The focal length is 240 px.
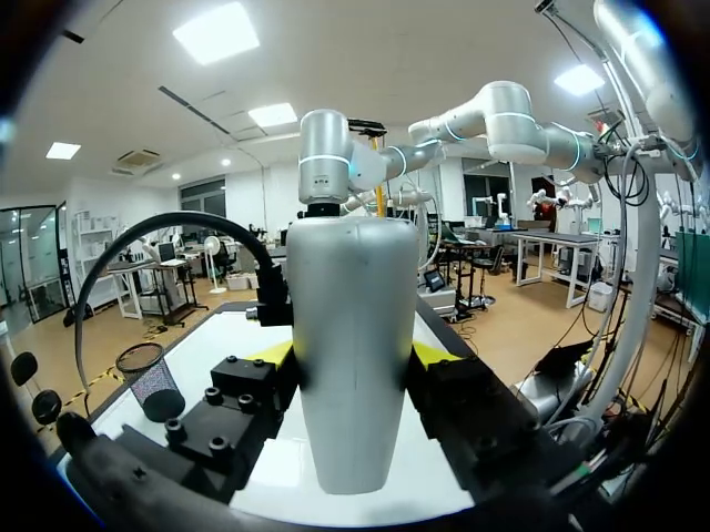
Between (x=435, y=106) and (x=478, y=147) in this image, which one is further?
(x=478, y=147)

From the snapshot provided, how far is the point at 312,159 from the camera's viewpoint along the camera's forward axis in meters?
0.39

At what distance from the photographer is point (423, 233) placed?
2249 mm

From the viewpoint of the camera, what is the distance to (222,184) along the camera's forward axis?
16.486ft

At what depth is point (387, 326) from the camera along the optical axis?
8.5cm

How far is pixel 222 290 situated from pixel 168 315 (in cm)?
144.7

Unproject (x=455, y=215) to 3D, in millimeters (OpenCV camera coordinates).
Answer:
(2403, -1049, 5182)

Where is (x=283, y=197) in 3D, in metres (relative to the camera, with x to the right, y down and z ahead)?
(-1.622, -1.403, 5.046)

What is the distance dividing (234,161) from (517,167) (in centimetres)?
690.6

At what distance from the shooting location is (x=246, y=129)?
300.0cm

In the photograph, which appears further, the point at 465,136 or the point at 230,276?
the point at 230,276

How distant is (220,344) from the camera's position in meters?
0.45

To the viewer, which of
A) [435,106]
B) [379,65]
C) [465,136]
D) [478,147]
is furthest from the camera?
[478,147]

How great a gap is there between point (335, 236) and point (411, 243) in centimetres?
2.9

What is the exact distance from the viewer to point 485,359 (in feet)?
4.58

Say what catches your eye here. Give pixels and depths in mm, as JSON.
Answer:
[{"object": "probe", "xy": [350, 355], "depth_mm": 83}]

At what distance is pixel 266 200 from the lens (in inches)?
199.11

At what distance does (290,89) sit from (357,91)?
838 mm
